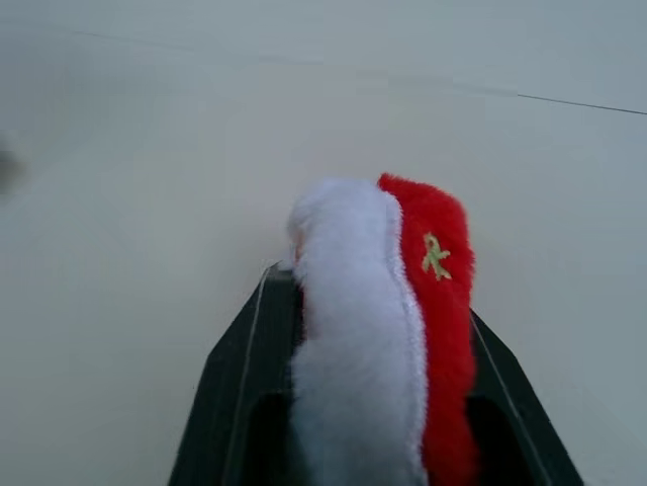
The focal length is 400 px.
distance from point (x=338, y=188) to the santa toy seen at (x=388, y=324) is roughly 3.2 cm
The z-distance from the camera to the santa toy seen at (x=388, y=324) is 6.0 cm.
The picture puts point (x=454, y=348) at a depth of 6.1 cm.
